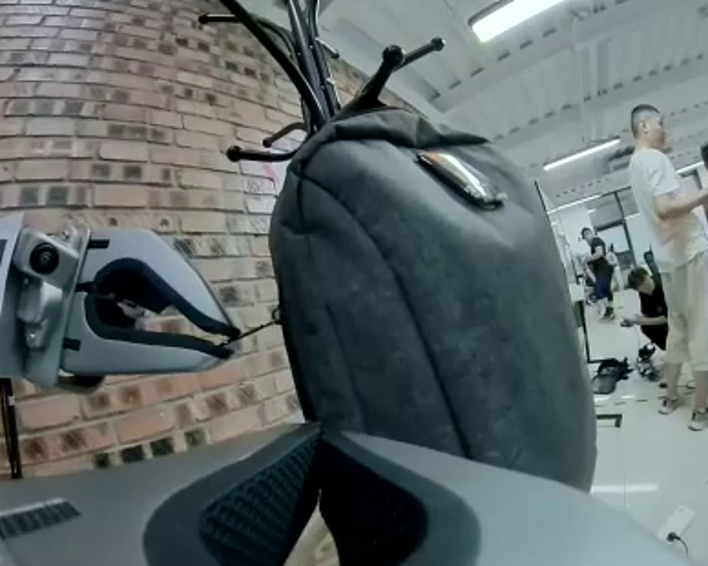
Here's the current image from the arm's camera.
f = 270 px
Between pixel (455,216) and pixel (438,114), the nearer to the camera turns out to be pixel (455,216).
Checking pixel (336,340) against pixel (438,170), the farther from the camera turns out to be pixel (438,170).
The distance between the lens and pixel (422,251) is 0.133 metres.
Looking through the camera, pixel (457,302) is about 0.127 metres away.
The estimated depth of pixel (500,453) from the camera is 0.114 metres.
A string stretched from pixel (500,453) to pixel (438,170) would measure 0.182 metres.
Taking depth into account, pixel (455,216) and pixel (336,340) are 0.094 metres apart.
The Euclidean distance from pixel (438,114) to pixel (422,251) measures 3.001 metres.
